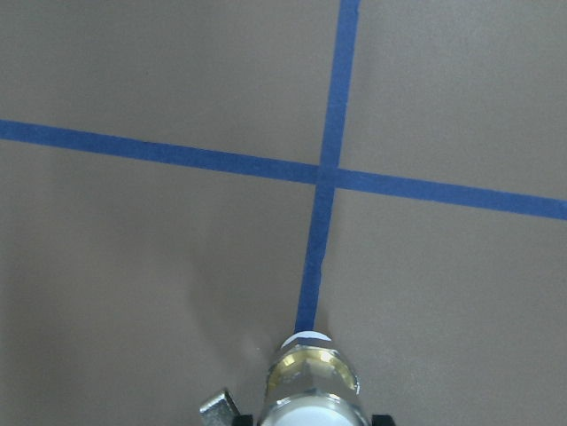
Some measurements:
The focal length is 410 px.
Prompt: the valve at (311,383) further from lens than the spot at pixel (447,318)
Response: nope

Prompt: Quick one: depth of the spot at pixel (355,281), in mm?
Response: 215

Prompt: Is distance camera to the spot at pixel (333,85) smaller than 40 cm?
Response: yep

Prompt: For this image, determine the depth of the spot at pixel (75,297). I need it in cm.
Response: 21.9

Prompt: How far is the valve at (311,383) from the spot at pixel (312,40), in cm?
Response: 15.9

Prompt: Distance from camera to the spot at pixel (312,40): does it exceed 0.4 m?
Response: nope

